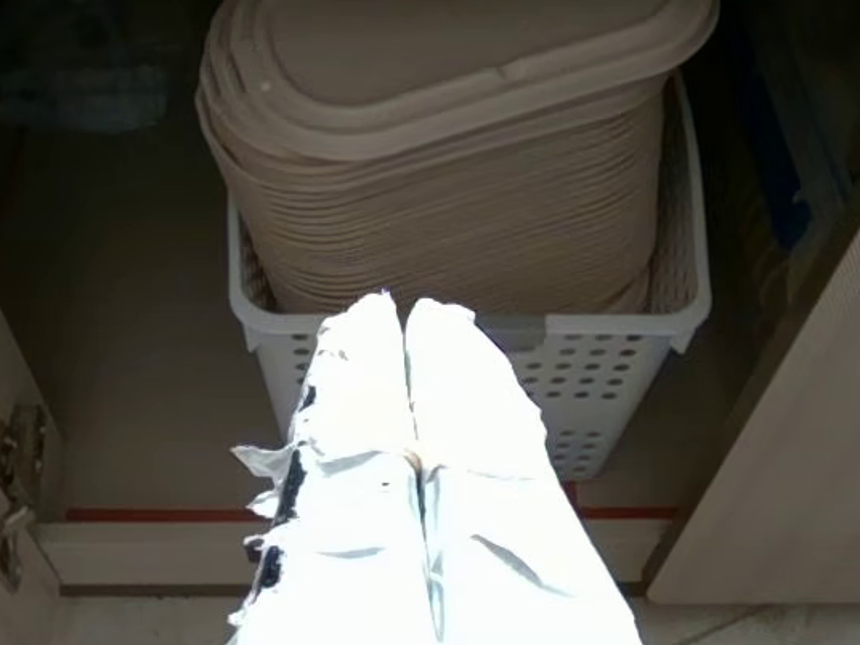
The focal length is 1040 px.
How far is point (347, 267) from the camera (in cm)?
55.2
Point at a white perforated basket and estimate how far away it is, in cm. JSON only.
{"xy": [588, 358], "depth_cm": 57.9}
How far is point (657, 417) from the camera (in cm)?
73.5
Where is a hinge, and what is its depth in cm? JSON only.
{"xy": [16, 446], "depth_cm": 63.0}
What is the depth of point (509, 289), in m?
0.590
